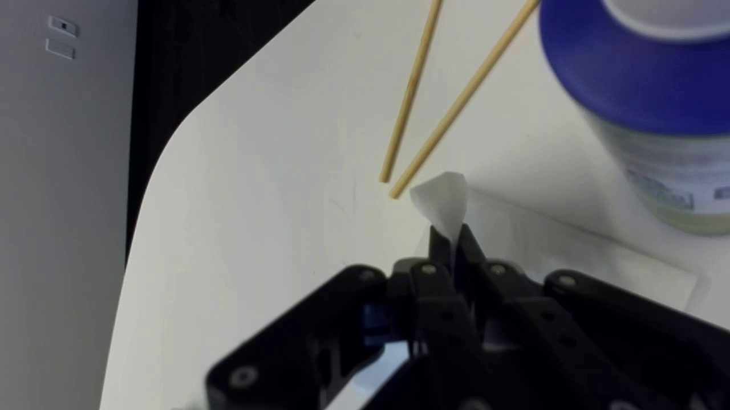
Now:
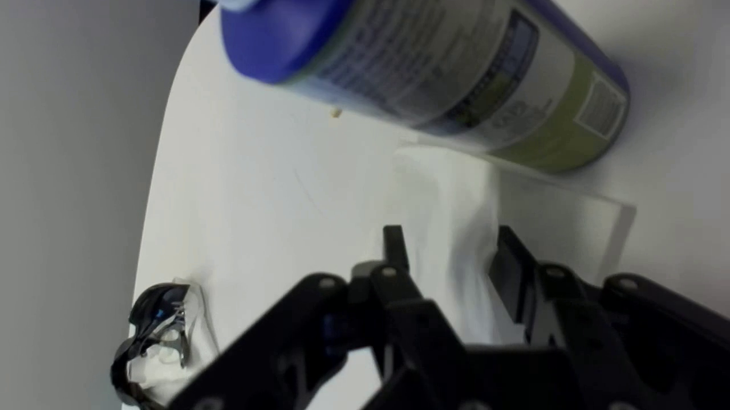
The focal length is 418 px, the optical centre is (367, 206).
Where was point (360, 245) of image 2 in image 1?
hidden
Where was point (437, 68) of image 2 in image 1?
moved
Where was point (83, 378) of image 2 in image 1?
out of view
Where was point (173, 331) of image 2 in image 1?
out of view
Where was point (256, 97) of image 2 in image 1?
[277, 186]
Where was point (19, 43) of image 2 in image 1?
out of view
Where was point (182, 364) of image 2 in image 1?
out of view
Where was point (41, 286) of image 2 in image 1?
out of view
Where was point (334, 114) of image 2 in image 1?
[394, 195]
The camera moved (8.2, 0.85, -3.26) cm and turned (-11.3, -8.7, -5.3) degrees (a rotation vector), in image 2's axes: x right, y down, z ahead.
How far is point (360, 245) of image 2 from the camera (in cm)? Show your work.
Match in image 1: hidden, so can't triangulate
Estimated depth: about 26.0 cm
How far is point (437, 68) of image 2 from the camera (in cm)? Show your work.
Match in image 1: it moved, so can't triangulate
Estimated depth: about 9.0 cm
